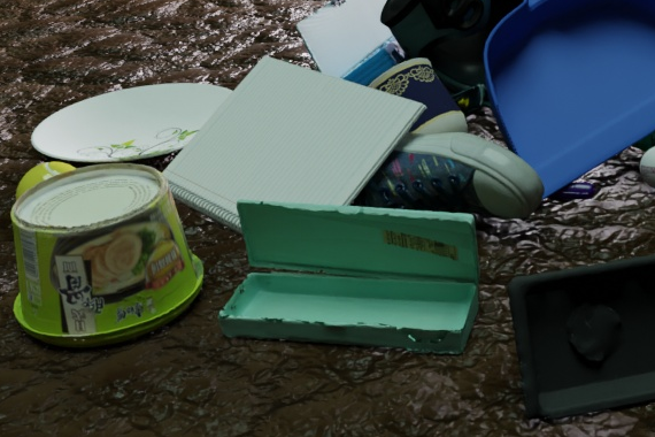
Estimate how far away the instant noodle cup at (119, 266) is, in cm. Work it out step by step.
Opposite edges: (14, 259), (200, 260)
Real span ≈ 14.5 cm
Apparent span = √((200 − 14)² + (260 − 259)²) = 186 px
Focal length ≈ 1050 px
Depth = focal length × real span ÷ apparent span = 1050 × 14.5 ÷ 186 = 81.9 cm
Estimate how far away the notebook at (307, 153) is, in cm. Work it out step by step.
Opposite edges: (164, 173), (421, 110)
Real span ≈ 24.7 cm
Apparent span = √((421 − 164)² + (173 − 110)²) = 265 px
Depth = focal length × real span ÷ apparent span = 1050 × 24.7 ÷ 265 = 97.9 cm
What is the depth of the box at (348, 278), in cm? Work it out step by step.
Opposite edges: (236, 287), (477, 306)
Real span ≈ 17.7 cm
Apparent span = √((477 − 236)² + (306 − 287)²) = 242 px
Depth = focal length × real span ÷ apparent span = 1050 × 17.7 ÷ 242 = 76.8 cm
